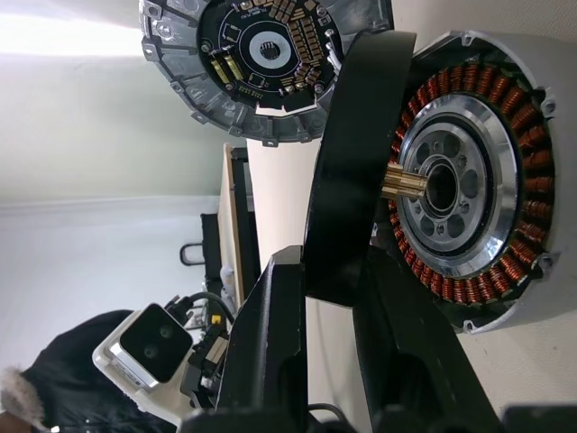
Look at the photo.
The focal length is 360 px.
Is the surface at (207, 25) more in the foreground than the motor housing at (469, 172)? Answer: no
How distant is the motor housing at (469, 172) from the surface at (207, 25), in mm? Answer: 102 mm
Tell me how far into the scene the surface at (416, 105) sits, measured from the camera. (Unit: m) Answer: 0.130 m
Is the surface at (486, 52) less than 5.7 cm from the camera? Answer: no
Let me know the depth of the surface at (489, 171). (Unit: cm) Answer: 9.9 cm
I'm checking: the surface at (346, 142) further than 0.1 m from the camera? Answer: no
